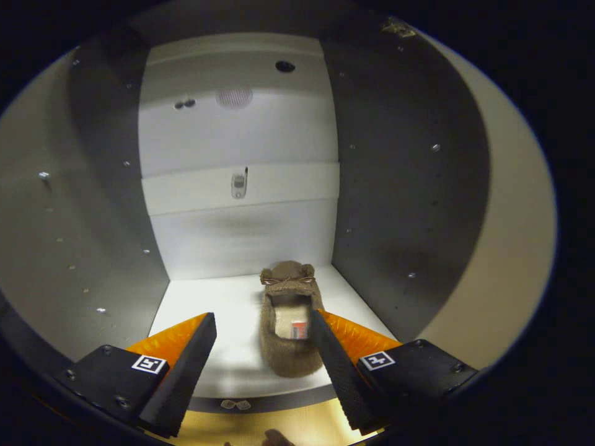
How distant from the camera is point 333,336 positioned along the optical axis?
0.340ft

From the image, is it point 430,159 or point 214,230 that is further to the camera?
point 214,230

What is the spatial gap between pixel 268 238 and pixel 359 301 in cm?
20.6

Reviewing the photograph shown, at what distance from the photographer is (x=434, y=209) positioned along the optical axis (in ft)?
0.577

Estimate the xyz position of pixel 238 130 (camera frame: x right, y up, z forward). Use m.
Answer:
(-0.087, 0.171, 0.283)

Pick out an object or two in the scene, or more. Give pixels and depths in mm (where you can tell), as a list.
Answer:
- white back wall (241, 148): 296 mm
- brown fuzzy shoe (289, 322)
- small metal fitting (238, 184): 315 mm
- wooden floor strip (260, 427)

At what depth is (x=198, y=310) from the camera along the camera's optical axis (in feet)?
0.856

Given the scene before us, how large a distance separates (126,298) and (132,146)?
0.845ft

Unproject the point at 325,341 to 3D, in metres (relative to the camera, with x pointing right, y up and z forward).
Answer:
(0.021, -0.084, 0.106)

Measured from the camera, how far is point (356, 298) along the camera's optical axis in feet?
1.029

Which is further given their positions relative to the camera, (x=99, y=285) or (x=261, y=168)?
(x=261, y=168)

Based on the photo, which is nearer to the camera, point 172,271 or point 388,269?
point 388,269

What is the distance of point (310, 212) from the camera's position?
371mm

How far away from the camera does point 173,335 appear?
0.089 meters

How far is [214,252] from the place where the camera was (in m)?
0.345

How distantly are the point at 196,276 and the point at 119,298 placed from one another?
200mm

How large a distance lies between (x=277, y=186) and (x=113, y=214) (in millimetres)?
255

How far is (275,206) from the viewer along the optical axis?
0.348 metres
